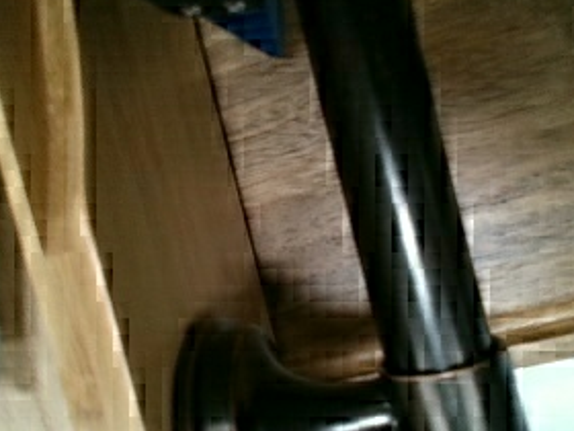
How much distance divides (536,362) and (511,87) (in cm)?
7.8

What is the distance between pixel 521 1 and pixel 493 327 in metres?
0.09

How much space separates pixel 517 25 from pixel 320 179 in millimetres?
70

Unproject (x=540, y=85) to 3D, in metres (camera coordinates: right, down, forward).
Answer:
(0.071, -0.036, 0.175)

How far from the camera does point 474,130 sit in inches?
7.05

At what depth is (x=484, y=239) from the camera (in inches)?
7.11

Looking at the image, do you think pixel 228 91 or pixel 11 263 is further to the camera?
pixel 11 263

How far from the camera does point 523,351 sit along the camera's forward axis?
0.18 metres

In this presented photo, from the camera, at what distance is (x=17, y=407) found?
0.22 meters

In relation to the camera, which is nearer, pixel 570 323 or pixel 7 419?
pixel 570 323

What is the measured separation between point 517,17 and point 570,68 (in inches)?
0.81

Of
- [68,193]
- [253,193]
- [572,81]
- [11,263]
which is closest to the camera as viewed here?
[68,193]

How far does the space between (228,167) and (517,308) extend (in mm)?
94

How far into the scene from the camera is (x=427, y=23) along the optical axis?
0.588 ft

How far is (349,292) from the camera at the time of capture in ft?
0.62

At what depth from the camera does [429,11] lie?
179mm

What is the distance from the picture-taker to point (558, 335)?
0.584 ft

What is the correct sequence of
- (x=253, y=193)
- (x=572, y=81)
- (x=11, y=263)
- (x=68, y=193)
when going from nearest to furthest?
(x=68, y=193) < (x=572, y=81) < (x=253, y=193) < (x=11, y=263)

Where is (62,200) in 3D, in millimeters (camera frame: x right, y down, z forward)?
(-38, -3, 108)

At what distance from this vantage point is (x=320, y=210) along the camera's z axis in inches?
7.47

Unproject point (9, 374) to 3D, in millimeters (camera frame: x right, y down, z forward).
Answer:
(-95, 54, 221)

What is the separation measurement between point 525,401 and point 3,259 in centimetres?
17.8

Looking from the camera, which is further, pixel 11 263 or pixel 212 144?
pixel 11 263
